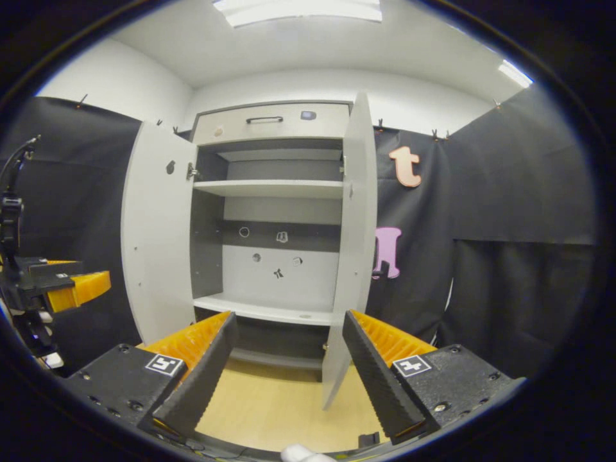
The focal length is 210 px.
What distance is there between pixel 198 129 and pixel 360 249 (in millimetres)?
679

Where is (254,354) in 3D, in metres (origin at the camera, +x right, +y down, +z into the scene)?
(-0.198, 0.552, 0.653)

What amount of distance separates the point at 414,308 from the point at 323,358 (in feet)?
2.332

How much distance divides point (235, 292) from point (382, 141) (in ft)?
4.200

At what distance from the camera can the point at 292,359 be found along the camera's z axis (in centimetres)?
64.3

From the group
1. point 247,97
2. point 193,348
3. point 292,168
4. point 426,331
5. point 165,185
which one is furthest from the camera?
point 247,97

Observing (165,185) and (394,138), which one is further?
(394,138)

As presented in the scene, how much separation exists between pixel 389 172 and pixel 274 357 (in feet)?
3.906

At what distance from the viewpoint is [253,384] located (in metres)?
0.569

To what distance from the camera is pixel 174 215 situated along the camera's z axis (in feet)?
1.642

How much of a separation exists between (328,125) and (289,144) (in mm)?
147

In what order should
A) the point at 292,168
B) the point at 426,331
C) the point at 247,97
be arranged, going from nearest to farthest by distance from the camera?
the point at 292,168 → the point at 426,331 → the point at 247,97

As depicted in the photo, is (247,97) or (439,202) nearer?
(439,202)

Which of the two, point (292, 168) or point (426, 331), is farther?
point (426, 331)

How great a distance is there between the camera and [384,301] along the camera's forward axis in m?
1.066

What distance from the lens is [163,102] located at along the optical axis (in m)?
1.110

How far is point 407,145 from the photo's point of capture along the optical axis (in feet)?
3.575

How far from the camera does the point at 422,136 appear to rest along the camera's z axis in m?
1.090

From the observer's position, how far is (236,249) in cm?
90.2

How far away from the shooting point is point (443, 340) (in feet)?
3.008

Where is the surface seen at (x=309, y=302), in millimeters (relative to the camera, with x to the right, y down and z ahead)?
(12, 354, 850)

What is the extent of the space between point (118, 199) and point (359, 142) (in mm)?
1275

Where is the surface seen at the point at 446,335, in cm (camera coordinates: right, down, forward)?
(89.6, 72.0, 90.8)
